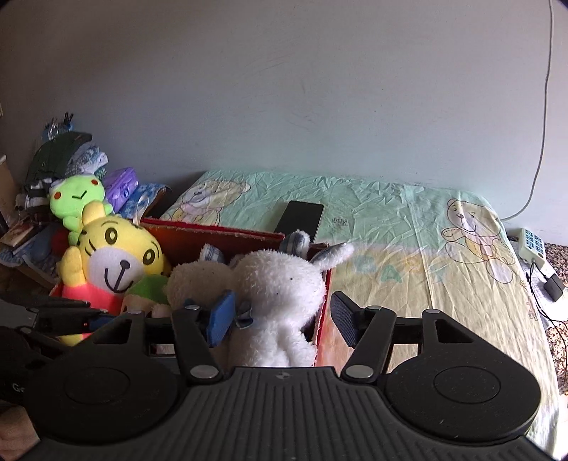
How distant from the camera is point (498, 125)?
44.7 cm

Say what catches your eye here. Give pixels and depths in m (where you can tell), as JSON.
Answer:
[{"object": "red box", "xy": [213, 236], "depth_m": 0.288}, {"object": "bright green frog toy", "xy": [76, 199], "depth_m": 0.428}, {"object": "dark phone", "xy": [300, 220], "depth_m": 0.497}, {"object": "cable", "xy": [543, 142]}, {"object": "white rabbit", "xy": [280, 284]}, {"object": "yellow tiger", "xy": [117, 262], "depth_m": 0.245}]

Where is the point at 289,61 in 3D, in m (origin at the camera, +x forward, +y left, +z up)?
(0.500, -0.012, 0.372)

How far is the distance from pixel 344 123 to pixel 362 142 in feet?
0.202

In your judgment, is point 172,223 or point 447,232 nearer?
point 172,223

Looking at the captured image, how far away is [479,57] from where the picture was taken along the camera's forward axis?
36.8 centimetres

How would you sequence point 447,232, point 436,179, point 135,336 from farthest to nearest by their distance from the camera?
point 436,179
point 447,232
point 135,336

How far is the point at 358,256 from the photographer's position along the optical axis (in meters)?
0.426

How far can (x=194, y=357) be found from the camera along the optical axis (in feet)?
0.203

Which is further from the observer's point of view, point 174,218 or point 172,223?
point 174,218

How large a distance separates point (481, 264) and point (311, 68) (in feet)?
1.734

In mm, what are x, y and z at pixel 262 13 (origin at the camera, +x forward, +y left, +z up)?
(434, 48, 476)

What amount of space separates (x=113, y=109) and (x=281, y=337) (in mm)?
855

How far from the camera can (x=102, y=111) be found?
65.7 cm

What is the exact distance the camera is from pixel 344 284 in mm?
383

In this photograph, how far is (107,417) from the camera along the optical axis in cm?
3.4

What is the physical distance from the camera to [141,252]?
27.4 centimetres

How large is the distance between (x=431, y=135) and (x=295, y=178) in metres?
0.353
